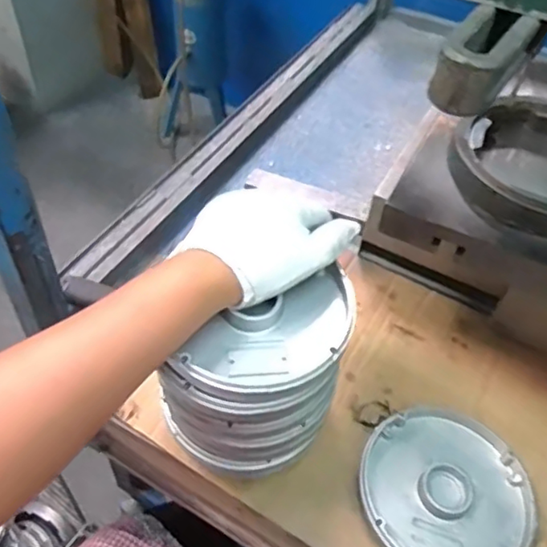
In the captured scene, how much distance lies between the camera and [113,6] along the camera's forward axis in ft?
6.553

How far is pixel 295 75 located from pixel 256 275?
2.693 ft

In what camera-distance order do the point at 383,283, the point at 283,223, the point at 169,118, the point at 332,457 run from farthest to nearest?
the point at 169,118 > the point at 383,283 > the point at 332,457 > the point at 283,223

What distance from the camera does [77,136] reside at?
218.8cm

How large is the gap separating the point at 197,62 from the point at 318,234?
1.534 metres

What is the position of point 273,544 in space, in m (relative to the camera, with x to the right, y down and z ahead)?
(-0.001, 0.318, 0.714)

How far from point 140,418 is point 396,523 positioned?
23.6cm

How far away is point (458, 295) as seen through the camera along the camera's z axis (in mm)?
641

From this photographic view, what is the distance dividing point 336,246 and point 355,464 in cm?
21.3

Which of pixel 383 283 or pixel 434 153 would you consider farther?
pixel 383 283

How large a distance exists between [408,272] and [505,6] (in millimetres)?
408

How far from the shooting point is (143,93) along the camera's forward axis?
216.9cm

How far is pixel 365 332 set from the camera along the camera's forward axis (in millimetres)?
608

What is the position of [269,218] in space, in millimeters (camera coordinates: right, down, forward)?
(-3, -40, 418)

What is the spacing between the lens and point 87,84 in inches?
84.30

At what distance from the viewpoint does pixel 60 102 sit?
6.955 ft

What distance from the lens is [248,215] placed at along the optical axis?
1.376 feet

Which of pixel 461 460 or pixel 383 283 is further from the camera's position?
pixel 383 283

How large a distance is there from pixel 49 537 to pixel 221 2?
1.457m

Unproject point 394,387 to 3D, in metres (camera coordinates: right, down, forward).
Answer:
(0.115, 0.108, 0.570)

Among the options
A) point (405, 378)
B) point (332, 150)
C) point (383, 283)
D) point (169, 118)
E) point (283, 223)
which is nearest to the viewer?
point (283, 223)

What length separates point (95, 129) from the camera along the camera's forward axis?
87.07 inches

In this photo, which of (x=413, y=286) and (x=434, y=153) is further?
(x=413, y=286)
